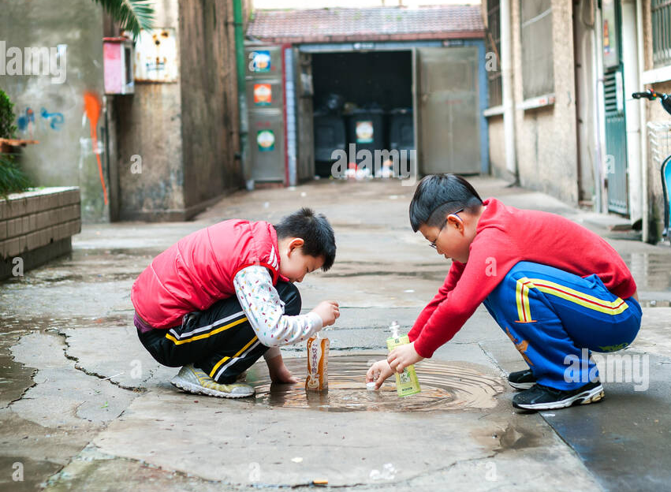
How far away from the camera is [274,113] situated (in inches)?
673

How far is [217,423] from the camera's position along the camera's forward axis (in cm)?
312

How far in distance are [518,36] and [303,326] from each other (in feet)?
39.4

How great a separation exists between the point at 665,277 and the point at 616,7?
3.80m

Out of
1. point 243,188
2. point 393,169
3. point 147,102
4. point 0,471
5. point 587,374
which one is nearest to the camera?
point 0,471

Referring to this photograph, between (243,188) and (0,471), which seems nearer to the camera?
(0,471)

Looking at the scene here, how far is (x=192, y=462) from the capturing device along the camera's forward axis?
8.81ft

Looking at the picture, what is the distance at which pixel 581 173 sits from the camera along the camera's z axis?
11032 millimetres

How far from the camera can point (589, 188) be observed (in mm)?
10983

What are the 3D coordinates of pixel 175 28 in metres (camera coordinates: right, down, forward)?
(-2.01, -2.73, 11.68)

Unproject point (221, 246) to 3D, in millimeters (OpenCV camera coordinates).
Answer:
(-407, 0, 3373)

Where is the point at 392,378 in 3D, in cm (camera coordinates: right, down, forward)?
(23, 54, 384)

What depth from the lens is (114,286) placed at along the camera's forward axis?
6.41m

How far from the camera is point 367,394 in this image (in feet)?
11.7

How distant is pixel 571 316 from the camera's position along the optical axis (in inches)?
122

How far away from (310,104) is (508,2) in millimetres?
5885

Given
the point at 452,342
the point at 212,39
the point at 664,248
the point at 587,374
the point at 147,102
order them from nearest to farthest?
the point at 587,374 → the point at 452,342 → the point at 664,248 → the point at 147,102 → the point at 212,39

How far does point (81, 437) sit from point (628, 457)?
5.49 ft

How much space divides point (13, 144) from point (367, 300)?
626 cm

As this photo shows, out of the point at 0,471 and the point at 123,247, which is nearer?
the point at 0,471

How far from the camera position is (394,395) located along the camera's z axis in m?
3.57

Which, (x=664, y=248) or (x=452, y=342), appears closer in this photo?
(x=452, y=342)

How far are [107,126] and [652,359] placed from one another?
8.76 m
